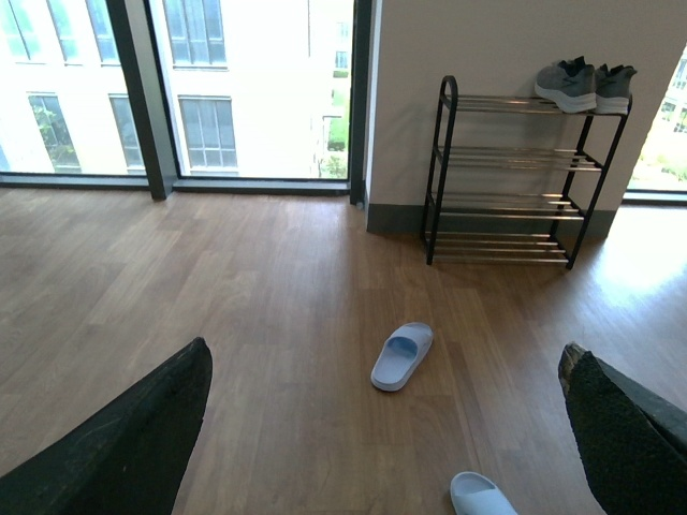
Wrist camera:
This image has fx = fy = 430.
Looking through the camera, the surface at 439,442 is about 773 millimeters away.
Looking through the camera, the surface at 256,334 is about 1011 millimeters away.
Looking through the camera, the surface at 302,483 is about 705 millimeters away.
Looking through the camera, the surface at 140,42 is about 1576 millimeters away.
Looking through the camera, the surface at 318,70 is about 1867 millimeters away.
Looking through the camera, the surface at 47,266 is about 1257 millimeters away.
